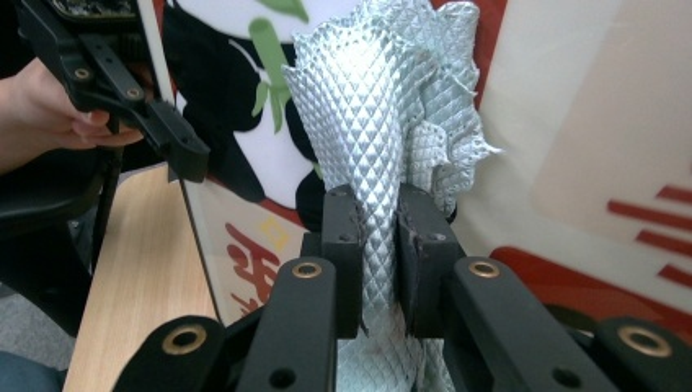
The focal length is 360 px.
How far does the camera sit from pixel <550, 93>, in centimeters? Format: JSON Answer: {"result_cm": 7.8}
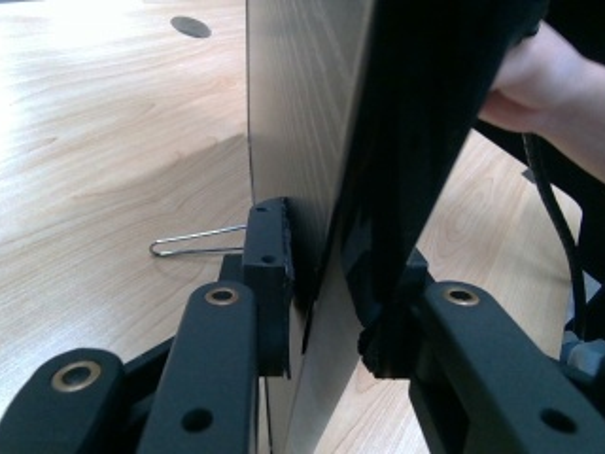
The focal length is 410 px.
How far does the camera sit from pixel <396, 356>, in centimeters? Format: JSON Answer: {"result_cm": 8.7}
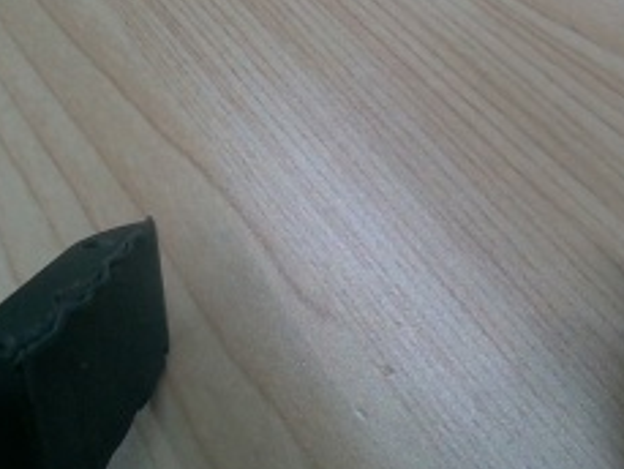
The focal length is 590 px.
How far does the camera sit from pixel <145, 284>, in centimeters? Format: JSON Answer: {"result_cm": 8.1}
